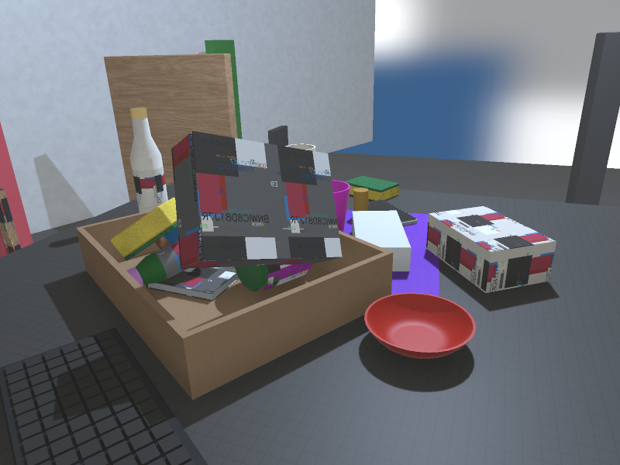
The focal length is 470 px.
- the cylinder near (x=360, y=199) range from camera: 93.7 cm
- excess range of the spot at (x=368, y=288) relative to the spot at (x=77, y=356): 8.4 cm
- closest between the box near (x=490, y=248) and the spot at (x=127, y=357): the spot at (x=127, y=357)
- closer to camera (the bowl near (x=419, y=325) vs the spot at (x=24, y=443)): the spot at (x=24, y=443)
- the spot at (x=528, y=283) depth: 68.1 cm
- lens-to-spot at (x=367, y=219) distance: 83.5 cm
